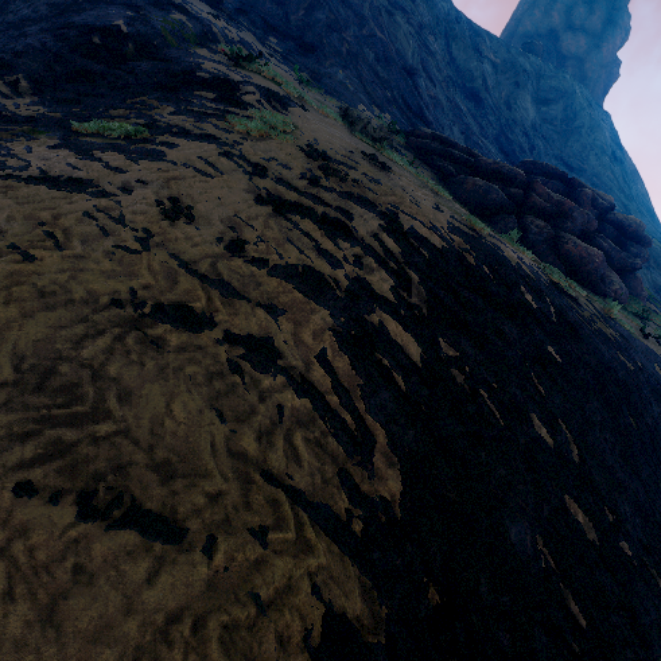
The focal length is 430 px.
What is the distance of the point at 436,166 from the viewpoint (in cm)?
1792

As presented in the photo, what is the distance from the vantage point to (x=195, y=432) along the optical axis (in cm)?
271

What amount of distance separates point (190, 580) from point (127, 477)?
25.7 inches

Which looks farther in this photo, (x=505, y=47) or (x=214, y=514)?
(x=505, y=47)

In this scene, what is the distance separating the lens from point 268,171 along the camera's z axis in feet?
23.1

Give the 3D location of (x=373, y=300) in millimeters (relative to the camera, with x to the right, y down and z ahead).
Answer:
(530, -356, 5377)

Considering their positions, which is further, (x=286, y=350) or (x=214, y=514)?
(x=286, y=350)

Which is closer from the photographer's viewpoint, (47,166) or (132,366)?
(132,366)

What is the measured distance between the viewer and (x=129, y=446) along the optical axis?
243cm

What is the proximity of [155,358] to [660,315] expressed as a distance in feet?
75.4

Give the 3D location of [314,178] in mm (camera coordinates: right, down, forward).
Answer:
(-285, -2599, 7539)

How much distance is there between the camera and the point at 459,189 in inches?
643

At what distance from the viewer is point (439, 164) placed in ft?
58.7

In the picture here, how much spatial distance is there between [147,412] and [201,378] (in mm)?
511

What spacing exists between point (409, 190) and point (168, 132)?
193 inches

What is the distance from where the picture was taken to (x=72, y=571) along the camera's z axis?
1.85 metres

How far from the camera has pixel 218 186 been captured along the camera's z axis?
6.00m

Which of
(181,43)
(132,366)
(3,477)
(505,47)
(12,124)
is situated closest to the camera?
(3,477)

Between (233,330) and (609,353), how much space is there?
9648mm

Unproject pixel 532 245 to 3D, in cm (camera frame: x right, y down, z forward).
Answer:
(764, -318, 1659)

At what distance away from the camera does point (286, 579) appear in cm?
226

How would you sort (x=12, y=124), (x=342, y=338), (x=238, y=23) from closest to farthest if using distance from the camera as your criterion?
(x=342, y=338)
(x=12, y=124)
(x=238, y=23)

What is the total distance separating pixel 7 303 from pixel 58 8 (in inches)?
635
